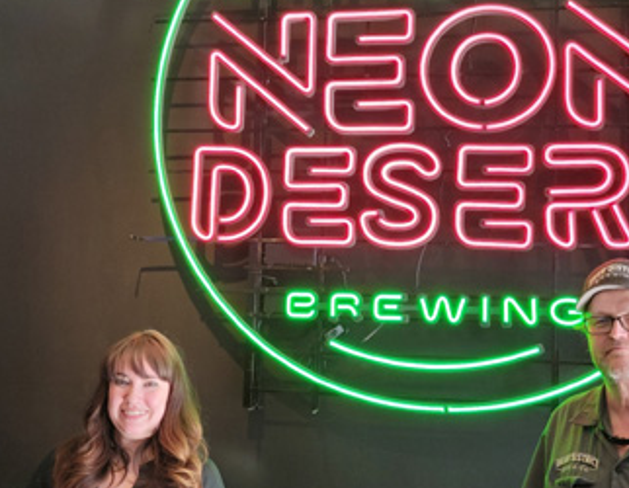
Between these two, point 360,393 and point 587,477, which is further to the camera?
point 360,393

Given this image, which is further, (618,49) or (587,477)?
(618,49)

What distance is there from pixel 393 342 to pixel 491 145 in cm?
77

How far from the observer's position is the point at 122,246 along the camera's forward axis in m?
3.44

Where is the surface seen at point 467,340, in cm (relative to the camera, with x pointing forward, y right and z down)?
(316, 54, 34)

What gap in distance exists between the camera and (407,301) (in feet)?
10.2

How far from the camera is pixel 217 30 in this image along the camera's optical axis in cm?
342

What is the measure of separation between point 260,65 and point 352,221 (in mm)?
692

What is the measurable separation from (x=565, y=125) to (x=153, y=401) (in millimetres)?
1710

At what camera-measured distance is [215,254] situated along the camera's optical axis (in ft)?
10.9

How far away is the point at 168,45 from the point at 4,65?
0.74m

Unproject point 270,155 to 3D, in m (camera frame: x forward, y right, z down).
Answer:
(3.29, -0.16, -0.32)

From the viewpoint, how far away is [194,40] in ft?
11.3

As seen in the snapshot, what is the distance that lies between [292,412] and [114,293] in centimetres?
81

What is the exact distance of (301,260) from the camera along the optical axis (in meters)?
3.26

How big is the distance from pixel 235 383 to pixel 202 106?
3.44 ft

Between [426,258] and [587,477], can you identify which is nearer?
[587,477]

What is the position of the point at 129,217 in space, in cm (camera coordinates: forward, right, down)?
(344, -70, -10)

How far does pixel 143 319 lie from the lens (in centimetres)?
338

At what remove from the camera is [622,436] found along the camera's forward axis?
2199 mm

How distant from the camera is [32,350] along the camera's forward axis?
3.47 meters
